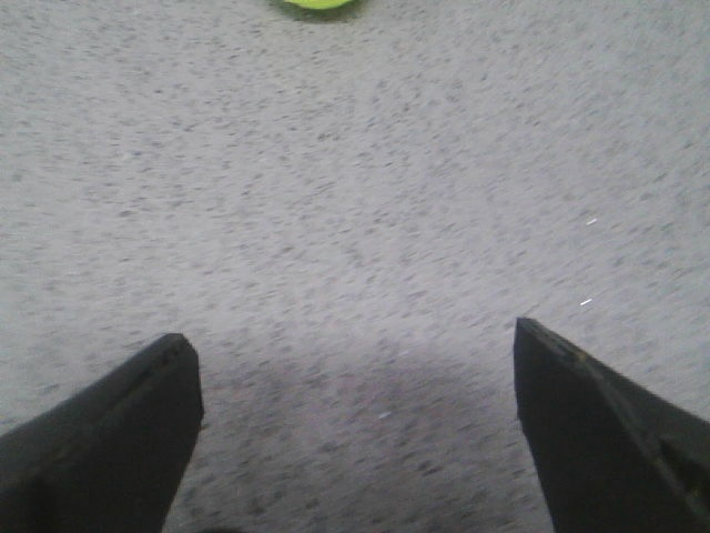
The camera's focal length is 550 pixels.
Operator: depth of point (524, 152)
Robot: roughly 24.7 cm
